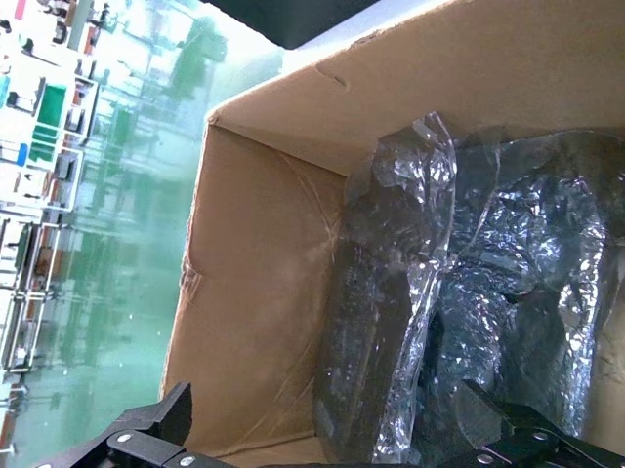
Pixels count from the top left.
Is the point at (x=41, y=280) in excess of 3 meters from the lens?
Yes
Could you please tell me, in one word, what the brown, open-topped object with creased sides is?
Box
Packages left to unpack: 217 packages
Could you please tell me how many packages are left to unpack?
217 packages
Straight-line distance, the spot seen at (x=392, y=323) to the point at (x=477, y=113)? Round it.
Approximately 0.13 meters
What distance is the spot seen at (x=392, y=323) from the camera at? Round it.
Approximately 0.24 meters
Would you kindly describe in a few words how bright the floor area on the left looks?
Bright and washed out
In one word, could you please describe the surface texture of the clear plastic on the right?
Wrinkled
